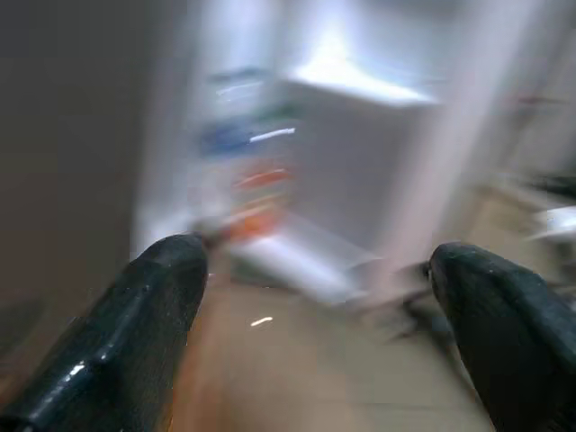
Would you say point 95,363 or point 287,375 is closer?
point 95,363

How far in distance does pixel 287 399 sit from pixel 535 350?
0.87m

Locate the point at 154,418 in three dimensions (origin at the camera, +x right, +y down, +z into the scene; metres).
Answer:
(-0.027, 0.040, 0.073)

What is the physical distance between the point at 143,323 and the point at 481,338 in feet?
0.23

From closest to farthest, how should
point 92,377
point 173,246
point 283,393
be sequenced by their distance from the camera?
point 92,377
point 173,246
point 283,393

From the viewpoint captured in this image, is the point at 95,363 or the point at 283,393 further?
the point at 283,393

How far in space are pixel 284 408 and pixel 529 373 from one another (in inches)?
33.84

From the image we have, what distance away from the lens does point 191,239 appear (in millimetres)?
97

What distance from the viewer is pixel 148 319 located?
0.07 m

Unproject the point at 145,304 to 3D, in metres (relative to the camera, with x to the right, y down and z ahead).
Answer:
(-0.026, 0.016, 0.066)

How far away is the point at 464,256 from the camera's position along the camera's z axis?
86mm

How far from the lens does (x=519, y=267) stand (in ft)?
0.25

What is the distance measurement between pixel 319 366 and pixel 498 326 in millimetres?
881

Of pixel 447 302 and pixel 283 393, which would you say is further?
pixel 283 393

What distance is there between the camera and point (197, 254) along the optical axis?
0.09 metres

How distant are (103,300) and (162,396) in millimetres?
24

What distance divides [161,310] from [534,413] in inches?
2.81

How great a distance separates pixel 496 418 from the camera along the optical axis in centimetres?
7.5

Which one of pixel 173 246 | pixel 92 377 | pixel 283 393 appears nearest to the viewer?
pixel 92 377

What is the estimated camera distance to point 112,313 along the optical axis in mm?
63

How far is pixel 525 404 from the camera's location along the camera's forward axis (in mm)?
67

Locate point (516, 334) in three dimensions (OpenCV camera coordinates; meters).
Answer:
(0.041, 0.021, 0.066)

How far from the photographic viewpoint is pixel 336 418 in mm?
845
